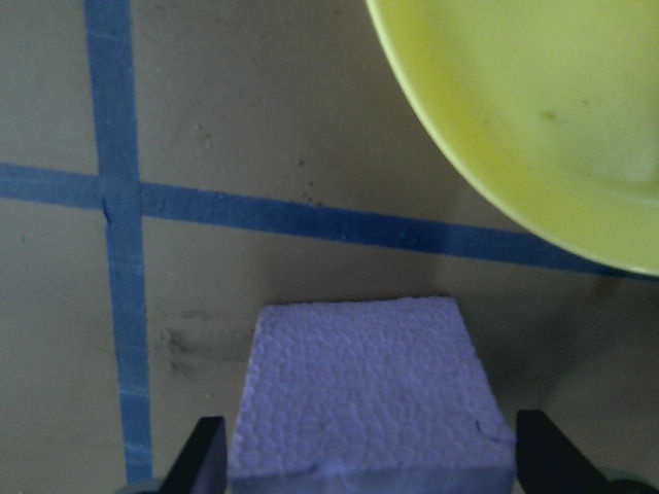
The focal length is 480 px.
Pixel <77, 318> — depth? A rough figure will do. 15 centimeters.
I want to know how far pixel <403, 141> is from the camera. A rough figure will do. 12 centimeters.
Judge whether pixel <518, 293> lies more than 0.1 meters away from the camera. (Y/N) Y.
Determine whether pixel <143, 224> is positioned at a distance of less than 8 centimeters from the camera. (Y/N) N.
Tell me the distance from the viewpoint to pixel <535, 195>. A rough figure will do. 11 centimeters.
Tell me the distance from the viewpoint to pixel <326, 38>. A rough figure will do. 11 centimeters.
